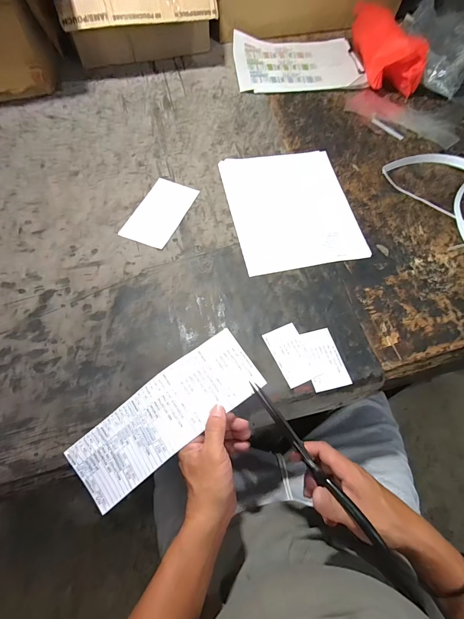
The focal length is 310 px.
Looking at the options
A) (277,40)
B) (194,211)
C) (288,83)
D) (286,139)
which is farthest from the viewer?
(277,40)

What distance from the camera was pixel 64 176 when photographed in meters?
0.603

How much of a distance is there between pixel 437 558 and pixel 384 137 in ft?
2.449

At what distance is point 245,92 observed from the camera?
0.736 metres

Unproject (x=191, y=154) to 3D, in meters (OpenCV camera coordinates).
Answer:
(-0.086, -0.326, 0.646)

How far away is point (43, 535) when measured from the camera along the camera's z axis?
100.7cm

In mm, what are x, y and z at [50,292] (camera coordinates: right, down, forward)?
(-291, -28, 491)

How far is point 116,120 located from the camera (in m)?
0.680

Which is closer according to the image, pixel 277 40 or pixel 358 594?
pixel 358 594

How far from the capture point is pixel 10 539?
0.986 m

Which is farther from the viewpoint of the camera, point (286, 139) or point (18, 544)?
point (18, 544)

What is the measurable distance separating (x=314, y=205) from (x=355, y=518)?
508 millimetres

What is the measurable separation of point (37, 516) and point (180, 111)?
4.254 feet

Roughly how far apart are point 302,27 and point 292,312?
86.9cm

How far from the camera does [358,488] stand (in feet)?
1.095

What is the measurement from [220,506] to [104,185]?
0.573 meters

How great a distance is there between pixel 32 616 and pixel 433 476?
4.523 ft

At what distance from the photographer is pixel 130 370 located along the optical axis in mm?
437

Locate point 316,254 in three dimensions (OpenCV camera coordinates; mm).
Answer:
(148, -97, 539)

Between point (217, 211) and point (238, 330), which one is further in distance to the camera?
point (217, 211)

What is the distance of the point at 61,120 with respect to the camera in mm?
670

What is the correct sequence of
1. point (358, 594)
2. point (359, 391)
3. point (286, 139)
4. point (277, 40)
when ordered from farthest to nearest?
point (277, 40) > point (286, 139) > point (359, 391) > point (358, 594)

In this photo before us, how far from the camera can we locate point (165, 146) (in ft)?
2.148
